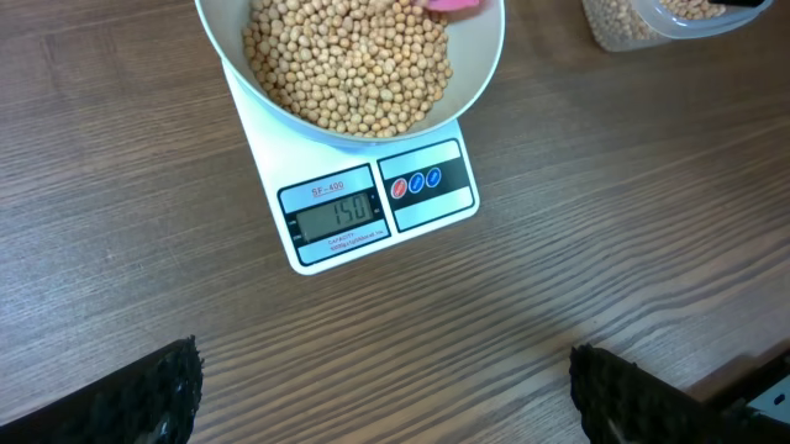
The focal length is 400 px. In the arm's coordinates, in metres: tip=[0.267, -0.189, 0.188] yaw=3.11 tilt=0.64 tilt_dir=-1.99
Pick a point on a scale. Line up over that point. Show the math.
Scale: at (358, 199)
Going straight down, the gripper lands at: (321, 303)
Offset right in the picture ≈ 0.023 m
Offset up in the picture ≈ 0.074 m
Picture right, in the arm's axes = (cos(yaw), sin(yaw)) = (cos(3.11), sin(3.11)) = (-1.000, 0.032)
Picture up, in the arm's axes = (-sin(yaw), cos(yaw)) = (-0.032, -1.000)
Move = offset right · picture right + offset up · picture up = 0.023 · (-1.000, 0.032) + 0.074 · (-0.032, -1.000) = (-0.025, -0.073) m
New position = tip + move = (0.267, -0.189) + (-0.025, -0.073) = (0.242, -0.262) m
Length of the move = √((-0.025)² + (-0.073)²) = 0.077 m
Lined up already (within 0.02 m)? 0.077 ≥ 0.02, so no
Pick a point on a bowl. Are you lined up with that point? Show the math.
Bowl: at (475, 28)
Going straight down, the gripper lands at: (321, 303)
Offset right in the picture ≈ 0.084 m
Offset up in the picture ≈ 0.174 m
Picture right, in the arm's axes = (cos(yaw), sin(yaw)) = (cos(3.11), sin(3.11)) = (-1.000, 0.032)
Picture up, in the arm's axes = (-sin(yaw), cos(yaw)) = (-0.032, -1.000)
Move = offset right · picture right + offset up · picture up = 0.084 · (-1.000, 0.032) + 0.174 · (-0.032, -1.000) = (-0.090, -0.171) m
New position = tip + move = (0.267, -0.189) + (-0.090, -0.171) = (0.177, -0.360) m
Length of the move = √((-0.090)² + (-0.171)²) = 0.193 m
Lined up (within 0.02 m)? 0.193 ≥ 0.02, so no
